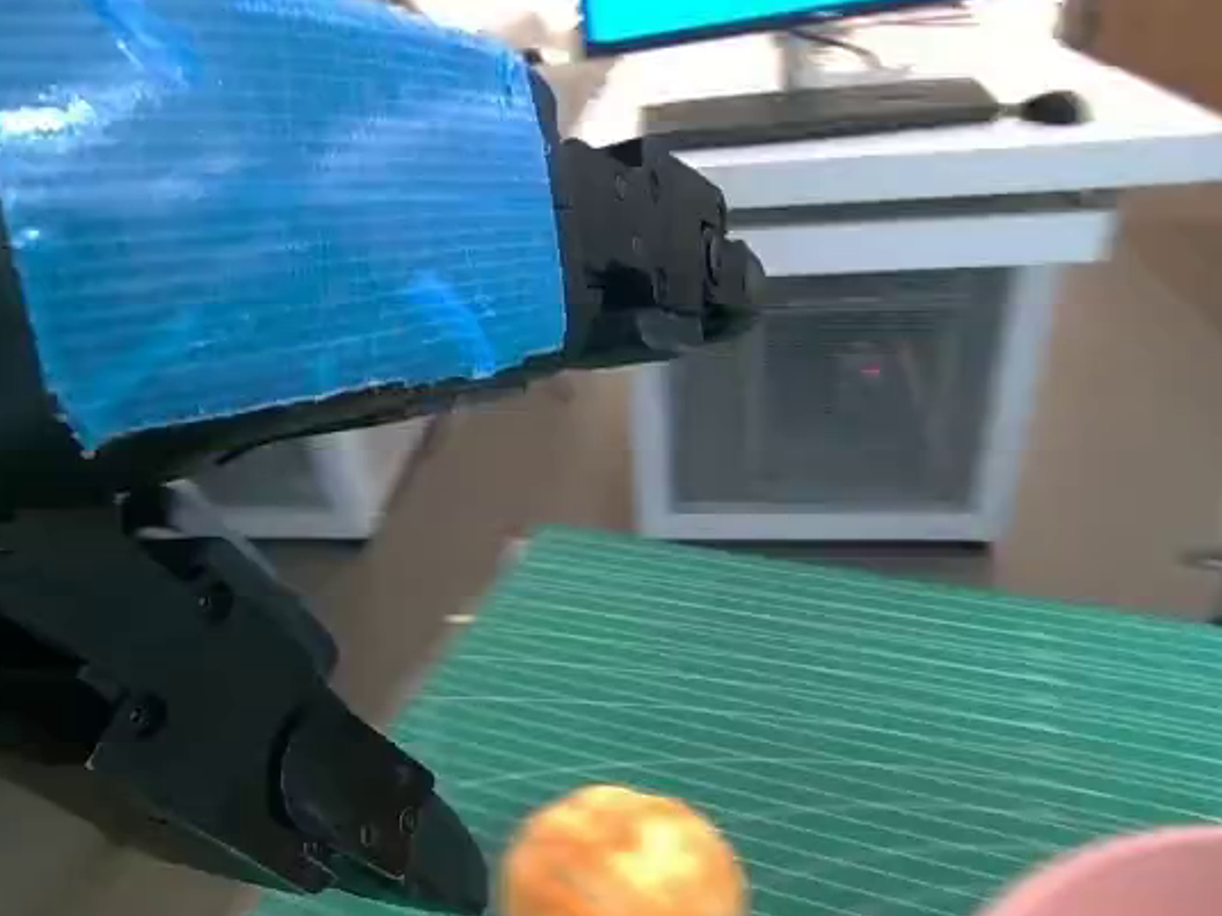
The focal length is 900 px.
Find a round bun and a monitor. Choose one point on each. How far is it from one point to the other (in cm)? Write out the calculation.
Round bun: pixel (622, 894), depth ≈ 26.3 cm
Monitor: pixel (631, 10), depth ≈ 106.6 cm
Offset in the image plane ≈ 73.2 cm
Depth offset = 106.6 - 26.3 = 80.3 cm
Straight-line distance = √(offset in the image plane² + depth offset²) = √(73.2² + 80.3²) = 108.7 cm
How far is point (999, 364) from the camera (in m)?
1.37
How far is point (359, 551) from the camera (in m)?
1.72
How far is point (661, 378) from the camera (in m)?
1.47
